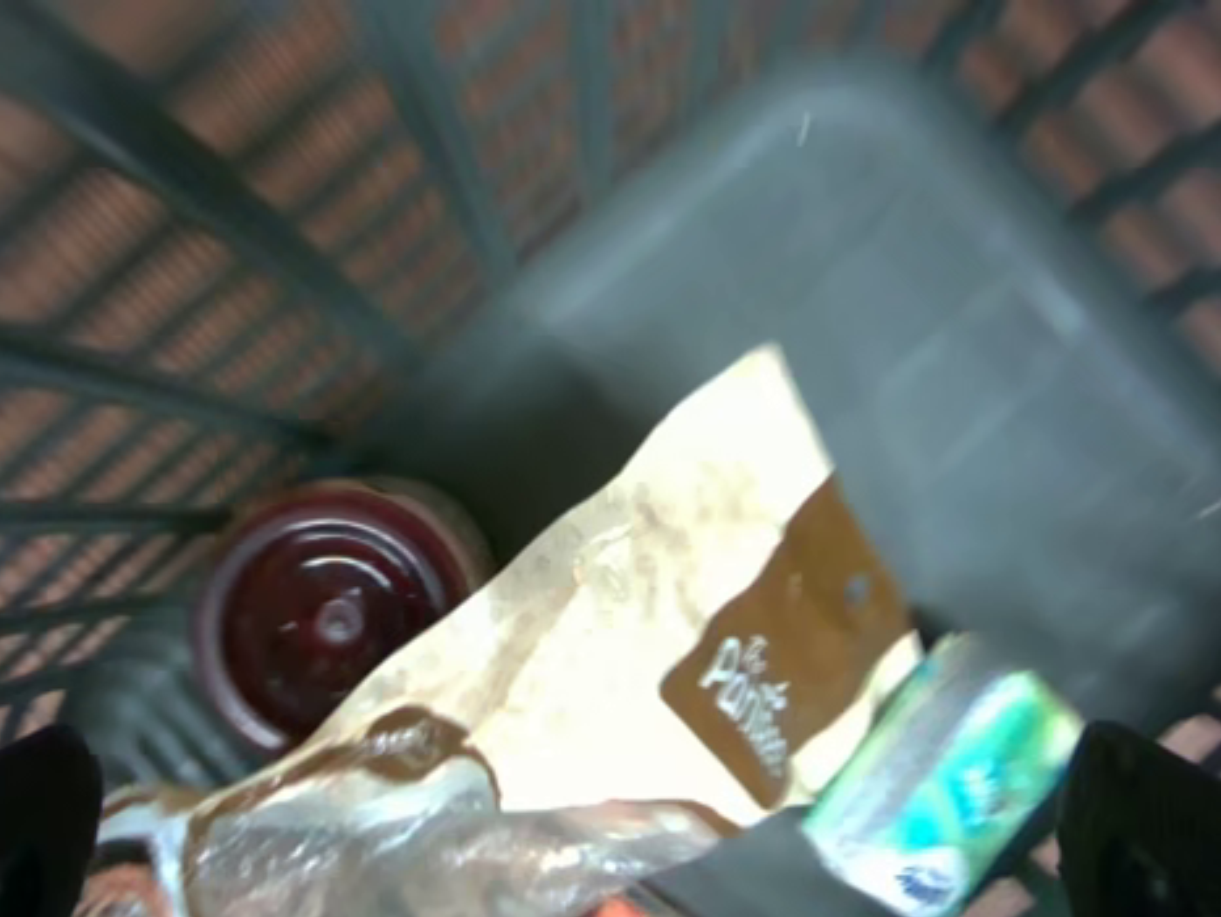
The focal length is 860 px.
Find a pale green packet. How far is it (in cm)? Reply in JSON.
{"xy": [926, 803], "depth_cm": 23.1}
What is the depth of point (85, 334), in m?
0.131
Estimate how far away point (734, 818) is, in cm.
20.7
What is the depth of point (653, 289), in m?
0.271
